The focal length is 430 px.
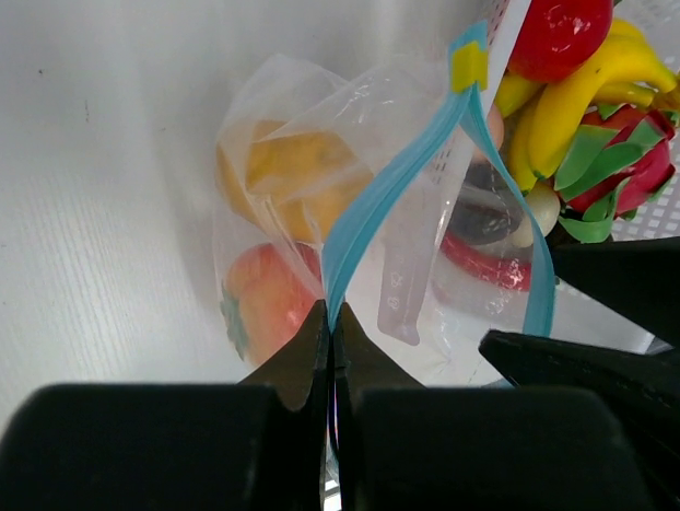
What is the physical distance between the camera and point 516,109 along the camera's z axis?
0.351m

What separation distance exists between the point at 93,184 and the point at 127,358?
5.16 inches

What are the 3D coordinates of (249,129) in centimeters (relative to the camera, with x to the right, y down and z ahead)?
(-6.4, -8.9, 30.1)

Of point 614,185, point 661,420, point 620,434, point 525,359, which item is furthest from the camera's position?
point 614,185

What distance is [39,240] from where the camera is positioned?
0.284 m

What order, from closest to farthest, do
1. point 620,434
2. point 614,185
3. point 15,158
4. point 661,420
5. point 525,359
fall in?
point 620,434 → point 661,420 → point 525,359 → point 15,158 → point 614,185

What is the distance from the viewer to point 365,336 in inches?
4.33

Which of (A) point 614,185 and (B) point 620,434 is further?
(A) point 614,185

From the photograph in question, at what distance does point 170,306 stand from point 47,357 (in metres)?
0.089

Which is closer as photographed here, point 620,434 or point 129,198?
point 620,434

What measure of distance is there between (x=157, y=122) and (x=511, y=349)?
0.877ft

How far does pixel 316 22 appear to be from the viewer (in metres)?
0.316

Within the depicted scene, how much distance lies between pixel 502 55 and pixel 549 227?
0.572 feet

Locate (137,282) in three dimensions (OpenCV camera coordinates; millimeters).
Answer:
(-149, 20, 312)

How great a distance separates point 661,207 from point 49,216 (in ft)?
1.640

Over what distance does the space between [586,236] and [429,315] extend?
6.21 inches

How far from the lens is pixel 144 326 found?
12.65 inches

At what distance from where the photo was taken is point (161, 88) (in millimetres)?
290

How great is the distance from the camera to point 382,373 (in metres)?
0.085

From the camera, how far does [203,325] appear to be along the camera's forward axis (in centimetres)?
33.8

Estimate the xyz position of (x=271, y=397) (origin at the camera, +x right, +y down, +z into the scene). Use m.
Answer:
(-0.006, 0.012, 0.035)

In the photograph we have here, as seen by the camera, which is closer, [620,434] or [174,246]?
[620,434]

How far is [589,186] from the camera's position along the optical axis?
323 millimetres
